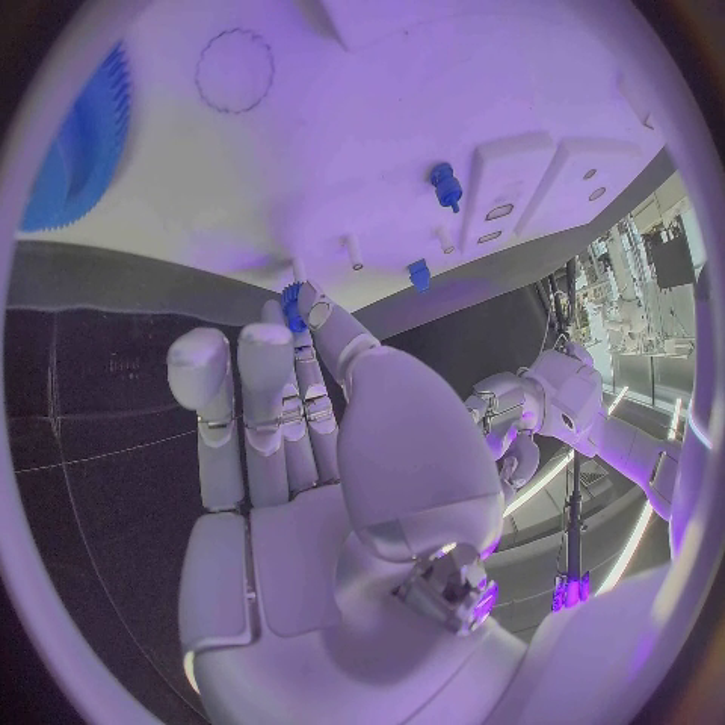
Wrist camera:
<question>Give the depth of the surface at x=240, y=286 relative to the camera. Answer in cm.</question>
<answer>14.4</answer>
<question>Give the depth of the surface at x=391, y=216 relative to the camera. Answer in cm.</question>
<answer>12.4</answer>
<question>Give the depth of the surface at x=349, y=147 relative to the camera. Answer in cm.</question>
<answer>7.0</answer>
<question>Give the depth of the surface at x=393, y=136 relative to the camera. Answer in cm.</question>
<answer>6.8</answer>
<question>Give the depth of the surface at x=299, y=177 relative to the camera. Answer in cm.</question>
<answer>7.7</answer>
